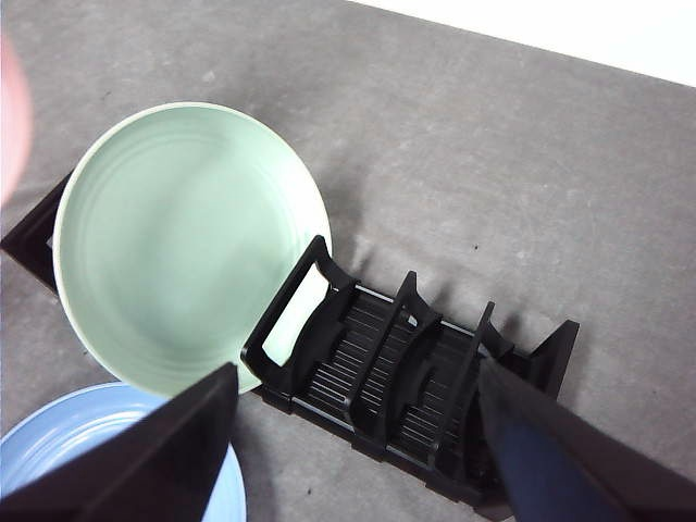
Input: Test item: indicate whether the blue plate at [85, 418] is located left or right of the gripper. Answer in JSON.
Output: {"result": "left"}
Input: Test item: indicate whether the round pale-green plastic plate at [191, 211] is located left or right of the gripper. Answer in JSON.
Output: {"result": "left"}
Input: How far is the blue plate at [85, 418] displaced vertically from the end effector's aim, in the end effector frame? Report lengths in millimetres. Answer in JSON. Use signs: + is down.
Output: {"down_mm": 168}
Input: Moving forward 90 millimetres along where it's aimed, does the hand stay short of the blue plate at [85, 418]? Answer in JSON.
Output: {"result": true}
Input: How much farther forward along the gripper's pointing direction is the round pale-green plastic plate at [191, 211] than the fingertips? Report lengths in millimetres. Answer in JSON.
Output: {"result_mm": 236}
